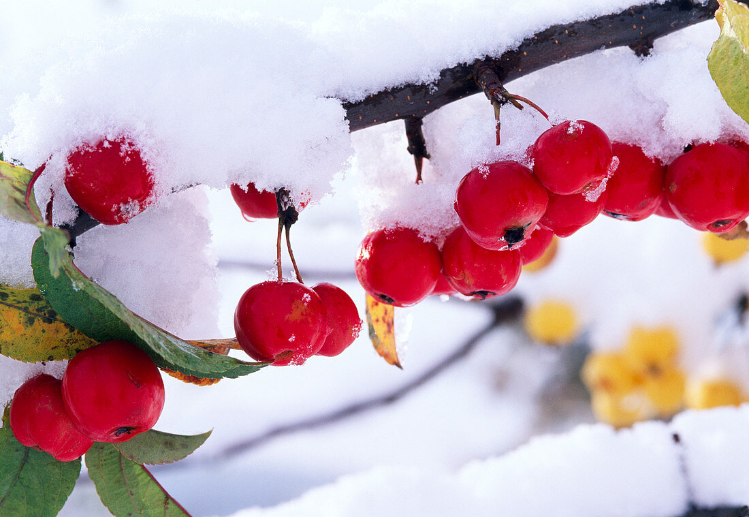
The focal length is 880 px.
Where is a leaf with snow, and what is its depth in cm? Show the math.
Location: (124, 321)
Endpoints: (31, 265), (256, 371)
Size in the image = √((256 - 31)² + (371 - 265)²) = 249 px
Physical size ≈ 5.1 cm
Distance from the camera = focal length × physical size / size in the image = 880 × 5.1 / 249 = 18.0 cm
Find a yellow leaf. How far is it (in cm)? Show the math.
Location: (383, 330)
Endpoints: (368, 294), (391, 364)
Size in the image = √((391 - 368)² + (364 - 294)²) = 74 px
Physical size ≈ 2.1 cm
Distance from the camera = focal length × physical size / size in the image = 880 × 2.1 / 74 = 25.0 cm
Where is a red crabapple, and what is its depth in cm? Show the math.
Location: (113, 391)
Endpoints: (67, 366), (158, 416)
Size in the image = √((158 - 67)² + (416 - 366)²) = 104 px
Physical size ≈ 2.2 cm
Distance from the camera = focal length × physical size / size in the image = 880 × 2.2 / 104 = 18.6 cm
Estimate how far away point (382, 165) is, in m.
0.24
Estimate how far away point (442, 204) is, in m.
0.22
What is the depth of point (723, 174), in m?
0.20
